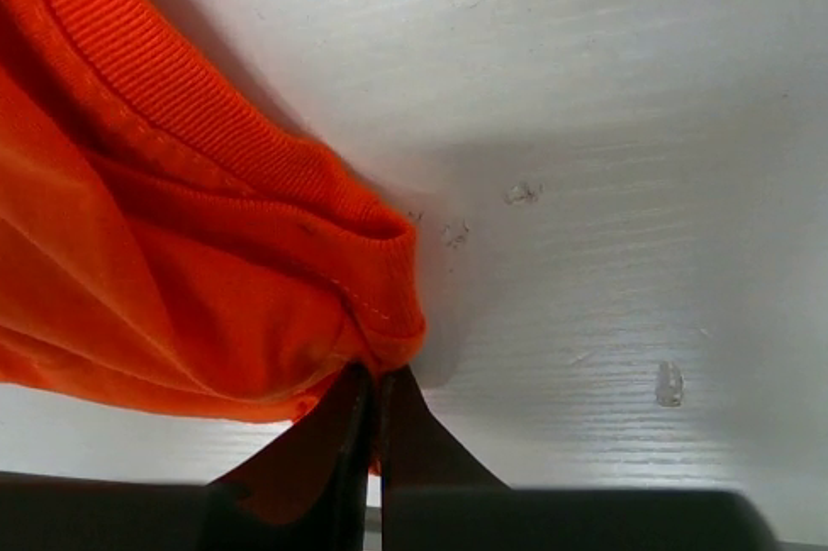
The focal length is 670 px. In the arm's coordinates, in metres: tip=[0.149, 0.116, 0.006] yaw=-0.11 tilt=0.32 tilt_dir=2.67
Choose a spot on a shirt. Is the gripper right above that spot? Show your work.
Shirt: pixel (89, 263)
Going straight down, the gripper lands at: (382, 360)
Gap right in the picture ≈ -0.048 m
Gap up in the picture ≈ 0.036 m
Picture right, in the arm's axes = (cos(yaw), sin(yaw)) = (cos(-0.11), sin(-0.11)) = (0.994, -0.110)
Picture up, in the arm's axes = (-sin(yaw), cos(yaw)) = (0.110, 0.994)
Move = gap right × picture right + gap up × picture up = -0.048 × (0.994, -0.110) + 0.036 × (0.110, 0.994) = (-0.044, 0.041) m
Target = tip + move = (0.149, 0.116) + (-0.044, 0.041) = (0.105, 0.157) m
Distance to move = √((-0.044)² + 0.041²) = 0.060 m
Lined up (within 0.02 m)? 0.060 ≥ 0.02, so no
